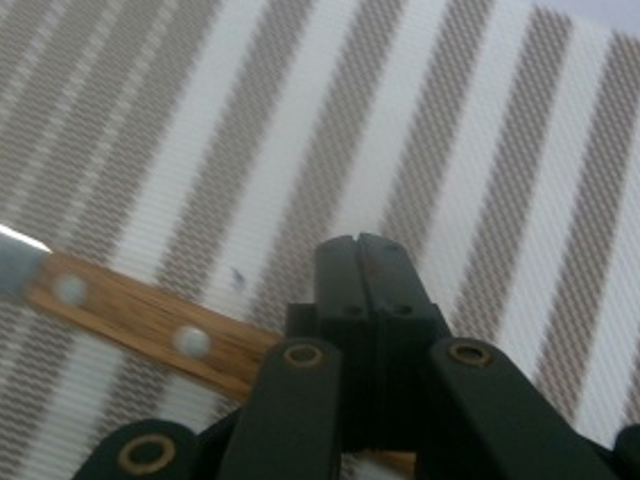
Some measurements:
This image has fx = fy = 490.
(1) Guess how far pixel (23, 379) is from the lens. Give it in millimeters. Answer in a sentence.
Solution: The depth at pixel (23, 379) is 118 millimetres.
(2) Guess how far the striped placemat at (532, 148) is from the lens. Give it in millimeters. Answer in a sentence.
Solution: The depth at the striped placemat at (532, 148) is 146 millimetres.
(3) Guess how far pixel (141, 297) is from the lens. Give it in millimeters. Answer in a sentence.
Solution: The depth at pixel (141, 297) is 117 millimetres.
(4) Guess how far pixel (130, 55) is from the lens. Give it in millimeters. Answer in a sentence.
Solution: The depth at pixel (130, 55) is 137 millimetres.
